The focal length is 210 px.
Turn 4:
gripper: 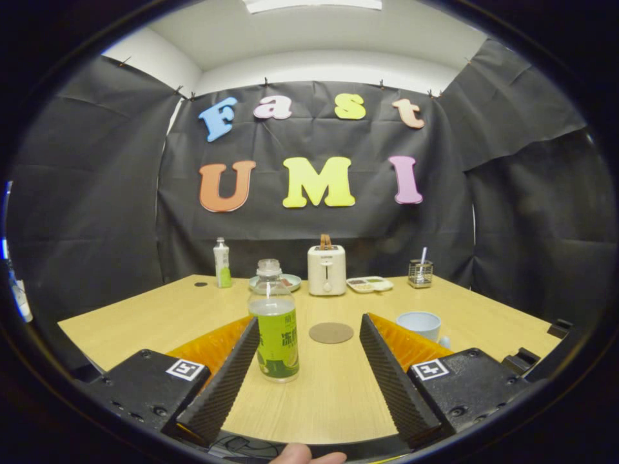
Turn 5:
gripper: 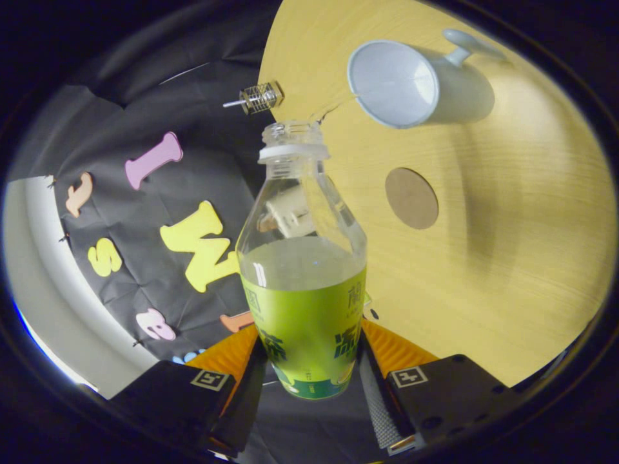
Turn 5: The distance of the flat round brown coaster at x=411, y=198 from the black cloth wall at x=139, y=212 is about 881 millimetres.
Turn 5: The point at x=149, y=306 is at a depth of 670 millimetres.
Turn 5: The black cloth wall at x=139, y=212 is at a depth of 600 millimetres.
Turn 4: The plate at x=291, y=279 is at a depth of 810 millimetres.
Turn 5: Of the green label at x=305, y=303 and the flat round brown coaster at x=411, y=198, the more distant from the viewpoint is the flat round brown coaster.
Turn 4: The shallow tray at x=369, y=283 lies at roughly 721 millimetres from the camera.
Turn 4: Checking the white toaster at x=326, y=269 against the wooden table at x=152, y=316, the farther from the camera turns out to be the white toaster.
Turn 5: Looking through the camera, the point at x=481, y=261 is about 191 millimetres away.
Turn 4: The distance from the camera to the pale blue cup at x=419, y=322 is 281 millimetres.
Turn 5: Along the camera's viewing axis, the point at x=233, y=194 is 681 millimetres out.
